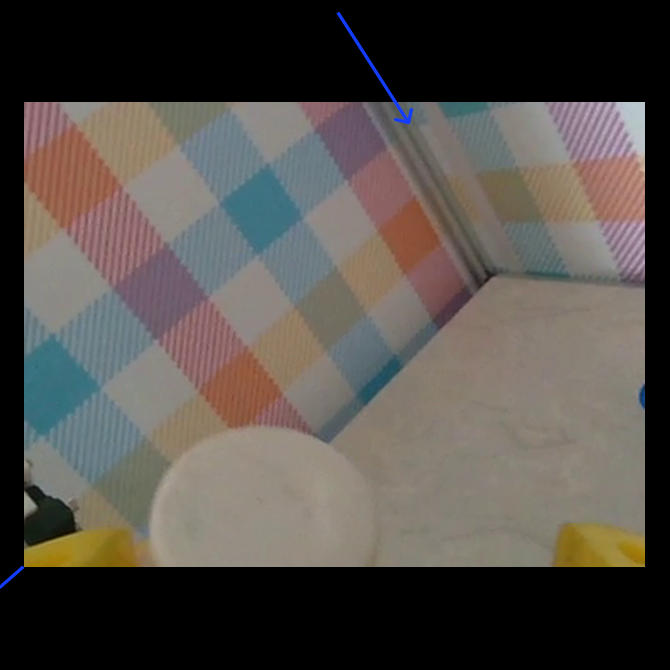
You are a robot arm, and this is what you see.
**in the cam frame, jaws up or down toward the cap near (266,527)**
up

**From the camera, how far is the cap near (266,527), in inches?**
3.3

